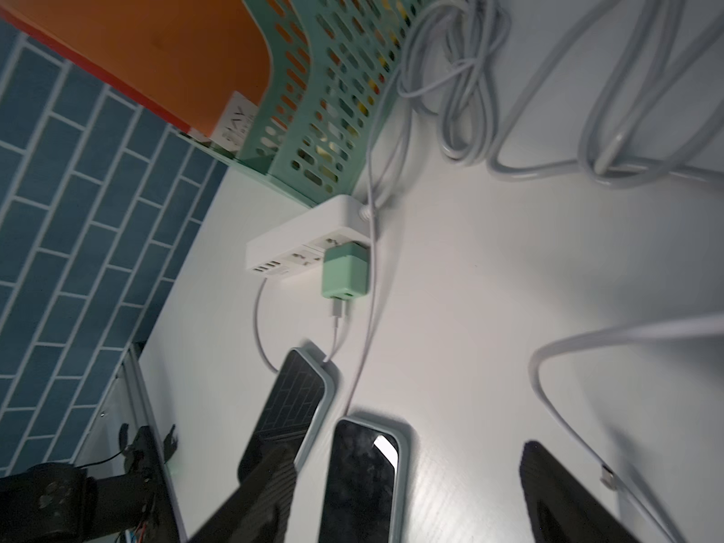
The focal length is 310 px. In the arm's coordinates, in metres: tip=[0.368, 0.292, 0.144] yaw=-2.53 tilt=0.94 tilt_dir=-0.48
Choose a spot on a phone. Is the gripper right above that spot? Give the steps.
Phone: at (366, 478)
Going straight down, the gripper lands at: (502, 424)
Gap right in the image ≈ -0.100 m
Gap up in the image ≈ -0.038 m
Image right, in the arm's axes = (cos(yaw), sin(yaw)) = (cos(-2.53), sin(-2.53)) = (-0.819, -0.574)
Image up, in the arm's axes = (-sin(yaw), cos(yaw)) = (0.574, -0.819)
Move = gap right × image right + gap up × image up = -0.100 × (-0.819, -0.574) + (-0.038) × (0.574, -0.819) = (0.060, 0.089) m
Goal = tip + move = (0.368, 0.292) + (0.060, 0.089) = (0.428, 0.381) m
Length of the move = √(0.060² + 0.089²) = 0.107 m
Lined up (within 0.02 m)? 0.107 ≥ 0.02, so no
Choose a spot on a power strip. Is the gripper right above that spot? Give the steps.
Power strip: at (288, 250)
Going straight down, the gripper lands at: (502, 424)
Gap right in the image ≈ -0.181 m
Gap up in the image ≈ 0.139 m
Image right, in the arm's axes = (cos(yaw), sin(yaw)) = (cos(-2.53), sin(-2.53)) = (-0.819, -0.574)
Image up, in the arm's axes = (-sin(yaw), cos(yaw)) = (0.574, -0.819)
Move = gap right × image right + gap up × image up = -0.181 × (-0.819, -0.574) + 0.139 × (0.574, -0.819) = (0.228, -0.010) m
Goal = tip + move = (0.368, 0.292) + (0.228, -0.010) = (0.596, 0.282) m
Length of the move = √(0.228² + (-0.010)²) = 0.228 m
Lined up (within 0.02 m)? 0.228 ≥ 0.02, so no
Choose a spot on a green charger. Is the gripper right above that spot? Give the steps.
Green charger: at (345, 259)
Going straight down, the gripper lands at: (502, 424)
Gap right in the image ≈ -0.120 m
Gap up in the image ≈ 0.123 m
Image right, in the arm's axes = (cos(yaw), sin(yaw)) = (cos(-2.53), sin(-2.53)) = (-0.819, -0.574)
Image up, in the arm's axes = (-sin(yaw), cos(yaw)) = (0.574, -0.819)
Move = gap right × image right + gap up × image up = -0.120 × (-0.819, -0.574) + 0.123 × (0.574, -0.819) = (0.169, -0.032) m
Goal = tip + move = (0.368, 0.292) + (0.169, -0.032) = (0.537, 0.260) m
Length of the move = √(0.169² + (-0.032)²) = 0.172 m
Lined up (within 0.02 m)? 0.172 ≥ 0.02, so no
